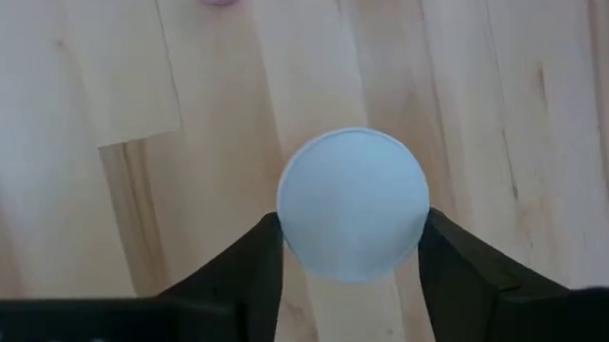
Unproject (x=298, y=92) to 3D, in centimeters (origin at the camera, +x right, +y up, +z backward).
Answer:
(-0.3, 3.7, -16.8)

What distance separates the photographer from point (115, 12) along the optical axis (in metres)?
0.165

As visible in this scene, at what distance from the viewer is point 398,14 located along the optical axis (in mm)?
164

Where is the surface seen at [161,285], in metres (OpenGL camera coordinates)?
(-0.071, -0.057, -0.178)

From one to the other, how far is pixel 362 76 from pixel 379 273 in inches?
3.93

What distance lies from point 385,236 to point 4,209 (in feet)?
0.610

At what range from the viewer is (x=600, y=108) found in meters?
0.168

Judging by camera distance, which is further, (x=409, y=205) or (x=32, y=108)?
(x=32, y=108)

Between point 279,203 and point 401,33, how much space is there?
112mm

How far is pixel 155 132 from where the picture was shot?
0.559ft

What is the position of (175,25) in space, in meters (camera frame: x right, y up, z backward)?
(-0.061, 0.068, -0.166)

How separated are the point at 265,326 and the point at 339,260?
31 mm

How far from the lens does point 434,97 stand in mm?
168

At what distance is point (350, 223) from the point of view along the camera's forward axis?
0.323 ft

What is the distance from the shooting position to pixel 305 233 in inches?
3.94

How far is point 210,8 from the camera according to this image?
16.5 centimetres

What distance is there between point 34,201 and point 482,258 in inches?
7.76

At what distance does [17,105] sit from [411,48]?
19.0 cm

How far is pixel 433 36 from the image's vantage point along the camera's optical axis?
0.542ft
